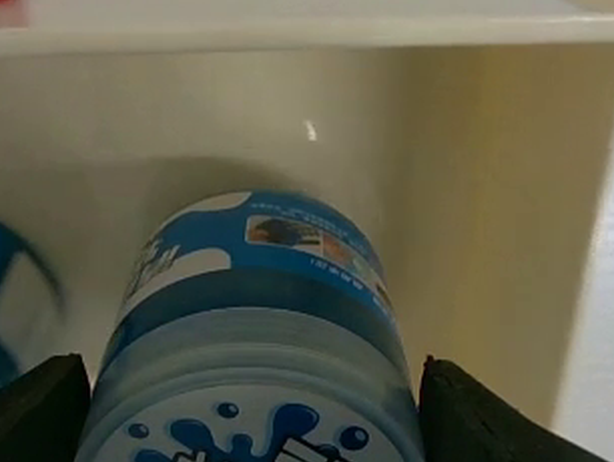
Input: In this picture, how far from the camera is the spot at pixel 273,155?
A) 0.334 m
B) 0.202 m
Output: B) 0.202 m
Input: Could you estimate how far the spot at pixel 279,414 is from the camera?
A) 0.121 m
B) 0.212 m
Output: A) 0.121 m
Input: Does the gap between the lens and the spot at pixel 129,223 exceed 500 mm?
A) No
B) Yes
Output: A) No
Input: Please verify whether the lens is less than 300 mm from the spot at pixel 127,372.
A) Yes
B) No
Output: A) Yes
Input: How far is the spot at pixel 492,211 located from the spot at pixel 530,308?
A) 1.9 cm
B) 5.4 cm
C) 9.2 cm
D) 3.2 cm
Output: D) 3.2 cm
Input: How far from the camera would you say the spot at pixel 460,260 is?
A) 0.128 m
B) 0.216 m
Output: B) 0.216 m
